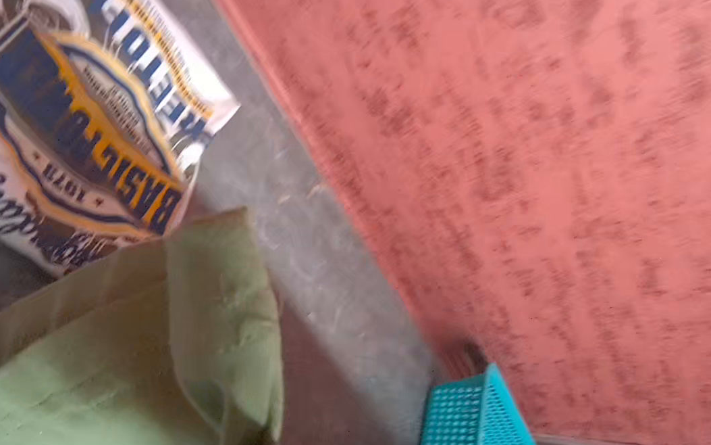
range to the spot at x=328, y=350 ... 585 mm.
range to the spot at x=573, y=110 ... 520 mm.
range to the spot at x=23, y=27 ... 259 mm.
range to the spot at x=626, y=336 ... 743 mm.
range to the spot at x=707, y=15 ... 437 mm.
range to the spot at x=184, y=137 ... 381 mm.
the spot at x=575, y=212 distance to camera ... 609 mm.
